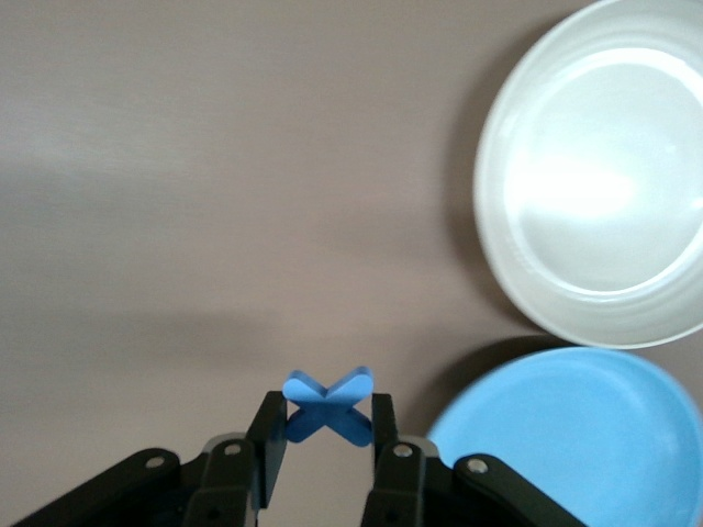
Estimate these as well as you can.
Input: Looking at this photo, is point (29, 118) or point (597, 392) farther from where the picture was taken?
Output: point (597, 392)
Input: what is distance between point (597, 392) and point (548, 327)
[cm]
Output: roughly 7.7 cm
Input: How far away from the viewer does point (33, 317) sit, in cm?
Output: roughly 24.4 cm
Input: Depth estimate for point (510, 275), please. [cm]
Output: roughly 23.9 cm
